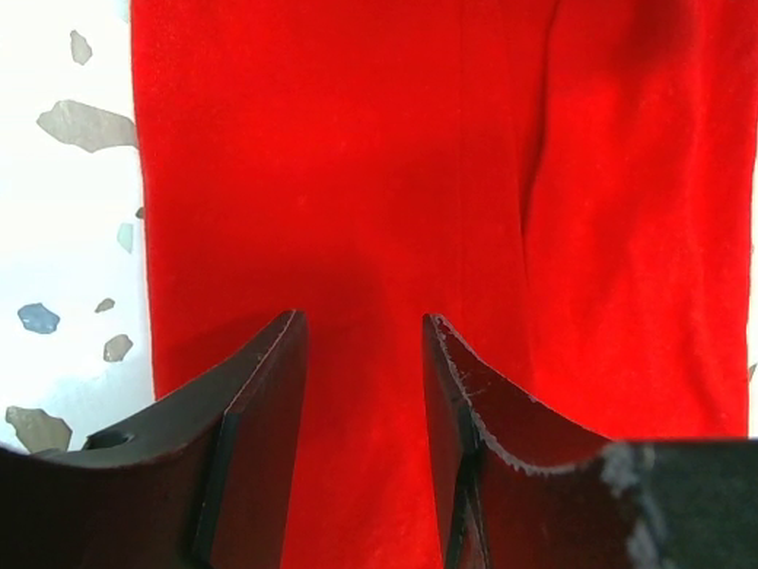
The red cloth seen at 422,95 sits 3 inches from the gripper's fingertips.
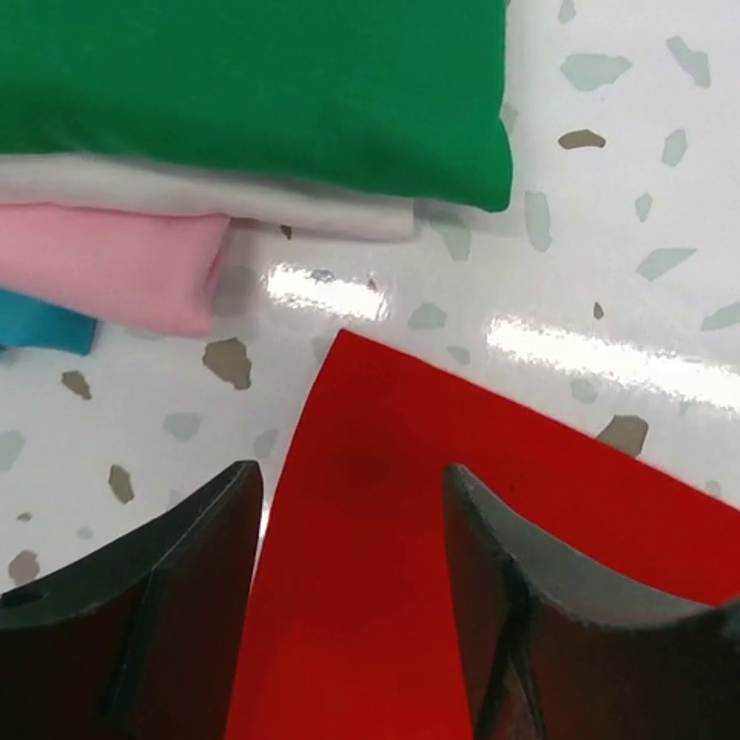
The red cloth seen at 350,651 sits 3 inches from the gripper's fingertips.
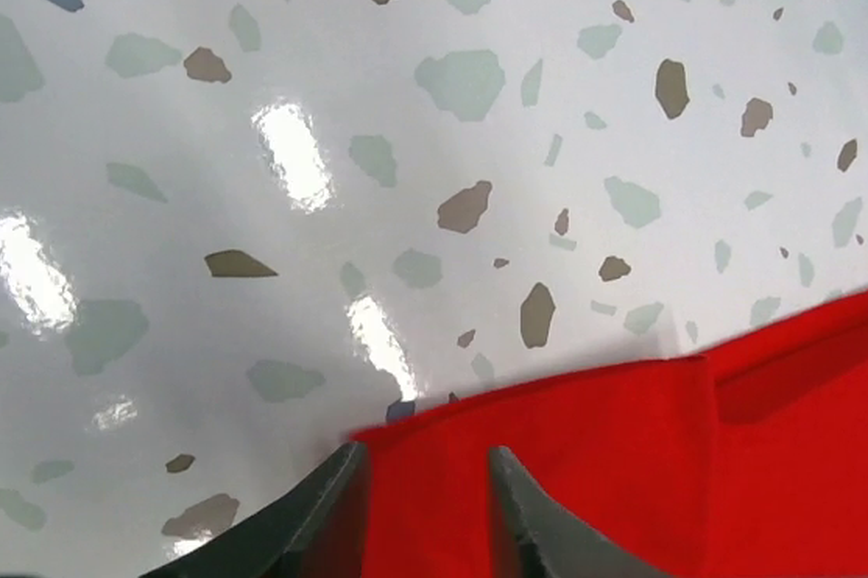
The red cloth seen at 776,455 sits 6 inches from the gripper's fingertips.
